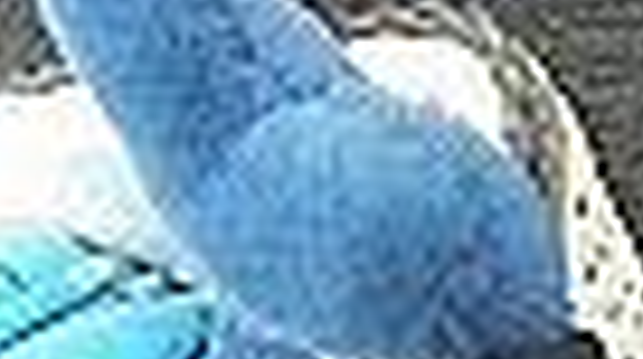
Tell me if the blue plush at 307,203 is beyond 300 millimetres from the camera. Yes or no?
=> no
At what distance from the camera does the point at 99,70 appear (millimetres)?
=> 186 millimetres
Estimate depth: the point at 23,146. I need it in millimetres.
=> 273 millimetres
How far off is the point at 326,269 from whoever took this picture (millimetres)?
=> 146 millimetres
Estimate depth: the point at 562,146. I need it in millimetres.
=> 184 millimetres
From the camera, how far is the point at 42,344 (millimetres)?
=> 266 millimetres
